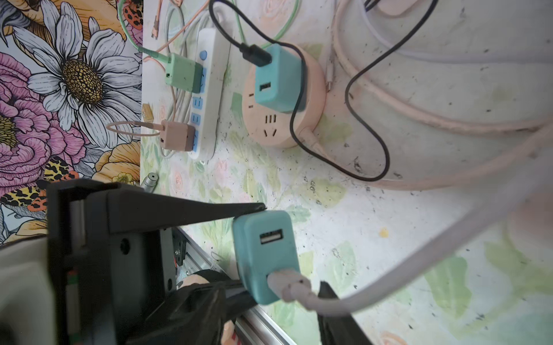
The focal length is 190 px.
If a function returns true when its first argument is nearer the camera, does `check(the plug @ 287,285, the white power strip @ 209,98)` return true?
yes

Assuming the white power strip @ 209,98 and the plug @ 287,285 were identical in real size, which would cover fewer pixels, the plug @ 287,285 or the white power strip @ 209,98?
the white power strip

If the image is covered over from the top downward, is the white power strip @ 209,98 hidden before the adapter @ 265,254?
yes

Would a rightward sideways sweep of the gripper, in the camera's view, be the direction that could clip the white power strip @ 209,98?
no

